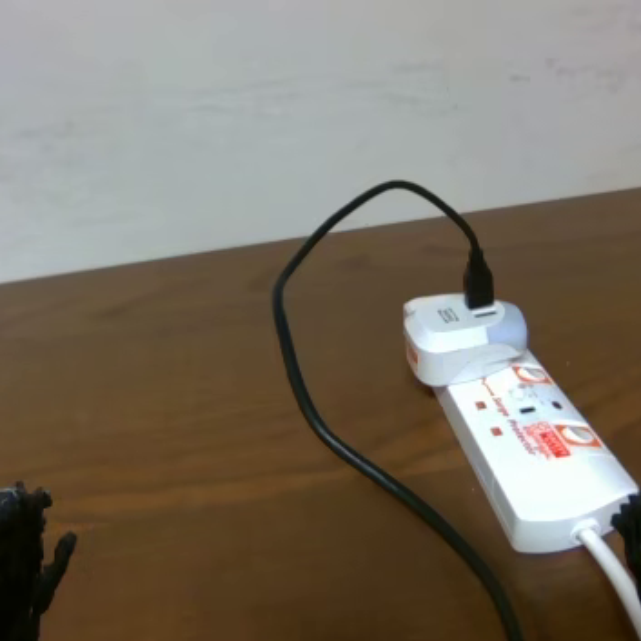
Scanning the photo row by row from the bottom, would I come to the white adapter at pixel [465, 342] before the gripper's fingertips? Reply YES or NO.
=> NO.
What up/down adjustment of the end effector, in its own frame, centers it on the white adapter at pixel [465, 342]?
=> Down by 78mm.
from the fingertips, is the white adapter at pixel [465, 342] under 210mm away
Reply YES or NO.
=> NO.
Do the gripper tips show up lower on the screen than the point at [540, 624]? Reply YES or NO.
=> NO.
